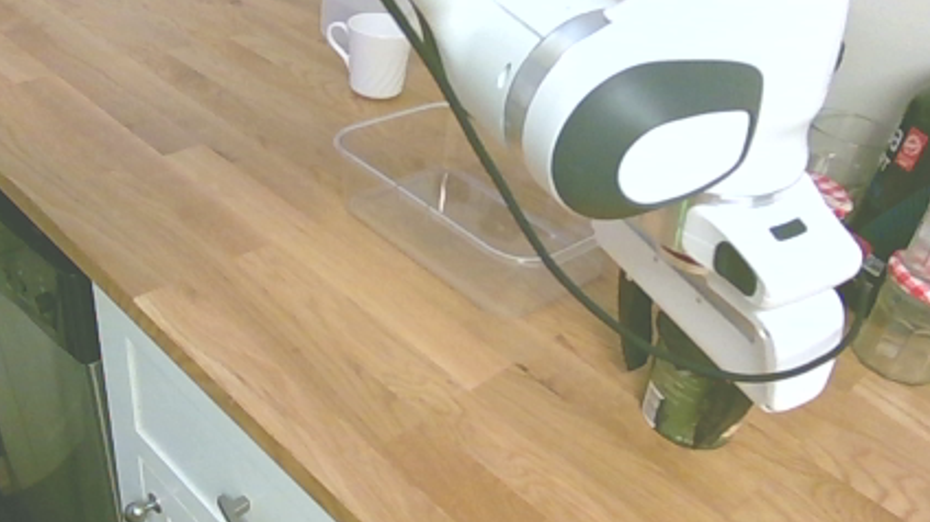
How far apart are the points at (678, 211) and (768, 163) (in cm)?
5.3
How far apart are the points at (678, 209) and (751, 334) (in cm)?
8.6
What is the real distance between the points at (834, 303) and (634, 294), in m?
0.162
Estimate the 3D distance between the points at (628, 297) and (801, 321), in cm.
17.1
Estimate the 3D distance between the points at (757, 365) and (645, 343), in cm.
15.4
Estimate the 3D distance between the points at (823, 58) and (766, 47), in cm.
3.6
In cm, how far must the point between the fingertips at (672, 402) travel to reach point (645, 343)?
4.7
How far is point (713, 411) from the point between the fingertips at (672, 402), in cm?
7.0
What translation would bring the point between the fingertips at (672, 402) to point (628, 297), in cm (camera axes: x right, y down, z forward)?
-3.5, -7.8, -0.9
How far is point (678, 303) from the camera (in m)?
0.551
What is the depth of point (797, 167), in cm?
45.7
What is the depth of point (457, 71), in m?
0.470
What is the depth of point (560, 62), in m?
0.399
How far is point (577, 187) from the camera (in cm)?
40.4
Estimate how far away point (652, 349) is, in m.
0.654
